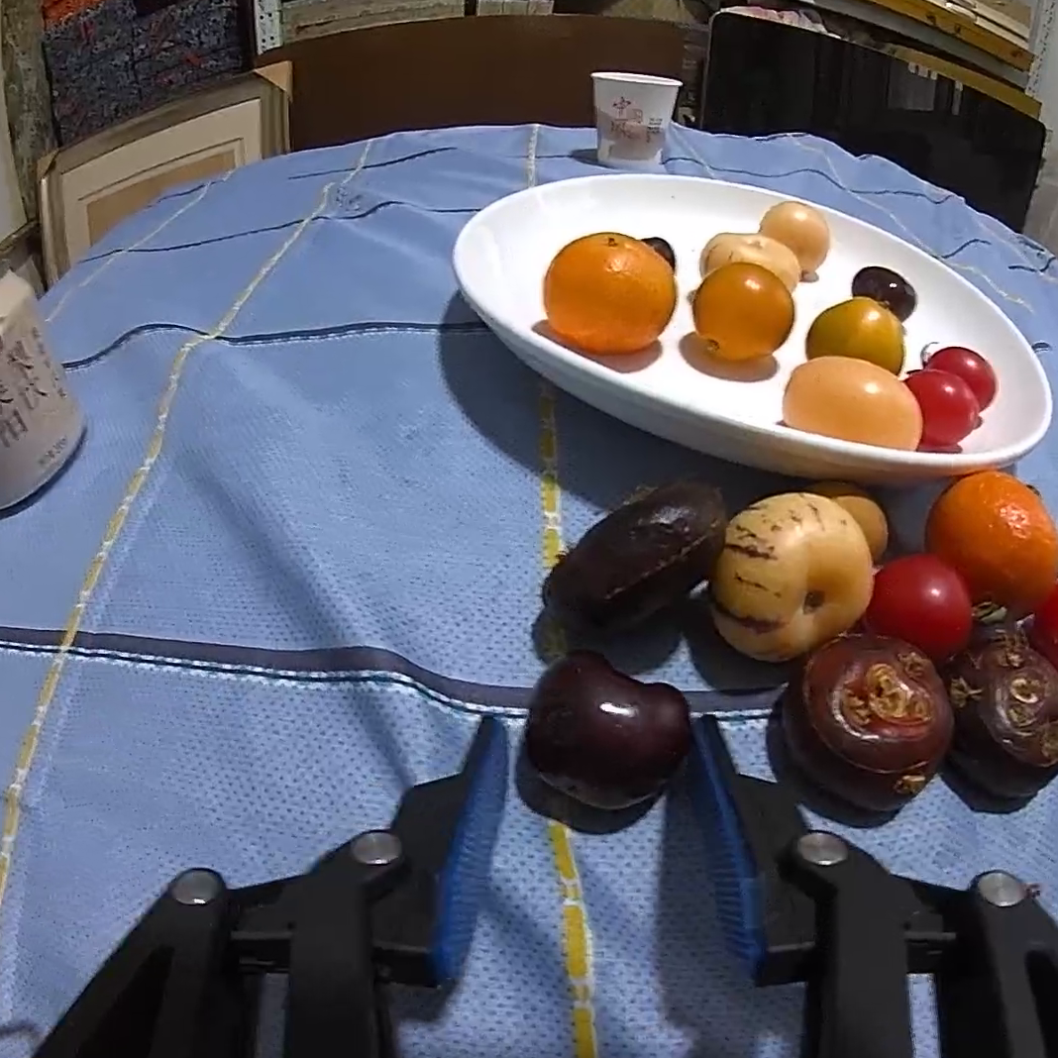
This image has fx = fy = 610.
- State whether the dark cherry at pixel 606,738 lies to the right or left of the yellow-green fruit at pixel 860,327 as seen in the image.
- left
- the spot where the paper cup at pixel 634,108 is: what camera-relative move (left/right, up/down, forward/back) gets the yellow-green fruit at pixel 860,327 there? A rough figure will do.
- left 6 cm, up 28 cm, forward 19 cm
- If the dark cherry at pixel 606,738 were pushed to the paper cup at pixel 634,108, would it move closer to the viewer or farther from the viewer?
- farther
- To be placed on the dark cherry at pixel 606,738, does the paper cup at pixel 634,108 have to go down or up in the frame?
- down
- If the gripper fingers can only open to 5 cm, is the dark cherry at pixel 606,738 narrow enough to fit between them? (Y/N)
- Y
